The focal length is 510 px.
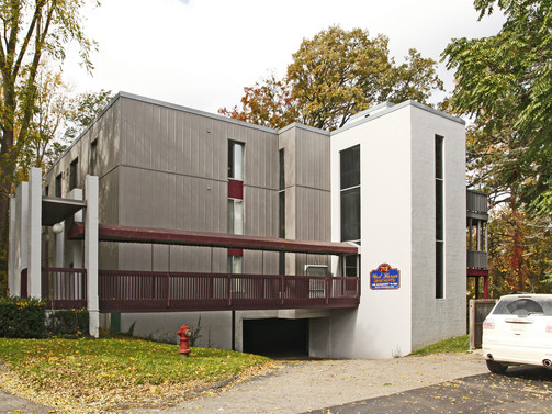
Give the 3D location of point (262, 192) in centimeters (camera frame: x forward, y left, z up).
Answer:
(2131, 55, 59)

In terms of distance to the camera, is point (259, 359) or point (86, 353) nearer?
point (86, 353)

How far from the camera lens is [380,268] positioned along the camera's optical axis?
19725 millimetres

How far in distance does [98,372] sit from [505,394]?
22.8 ft

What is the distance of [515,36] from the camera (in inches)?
503

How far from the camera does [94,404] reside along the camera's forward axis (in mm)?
7307

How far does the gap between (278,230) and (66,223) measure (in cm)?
841

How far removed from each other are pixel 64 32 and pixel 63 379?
19154 millimetres

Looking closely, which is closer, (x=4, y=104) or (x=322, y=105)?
(x=4, y=104)

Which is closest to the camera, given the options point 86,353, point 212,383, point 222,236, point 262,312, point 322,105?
point 212,383

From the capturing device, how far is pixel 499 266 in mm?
31522

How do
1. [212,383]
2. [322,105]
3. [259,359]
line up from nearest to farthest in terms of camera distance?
[212,383] < [259,359] < [322,105]

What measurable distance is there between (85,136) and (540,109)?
1753 centimetres

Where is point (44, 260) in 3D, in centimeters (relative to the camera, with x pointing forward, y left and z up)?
(2716, 1249, -290)

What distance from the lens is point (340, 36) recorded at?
33.5 m

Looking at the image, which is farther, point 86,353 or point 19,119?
point 19,119

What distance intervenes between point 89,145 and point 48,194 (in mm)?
10958

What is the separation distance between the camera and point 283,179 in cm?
2164

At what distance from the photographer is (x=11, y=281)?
56.2 ft

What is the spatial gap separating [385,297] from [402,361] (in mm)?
6129

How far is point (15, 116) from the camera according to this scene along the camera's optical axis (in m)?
23.9

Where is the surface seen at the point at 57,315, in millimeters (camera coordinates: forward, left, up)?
(13117, 5680, -2826)

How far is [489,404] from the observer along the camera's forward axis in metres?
8.10
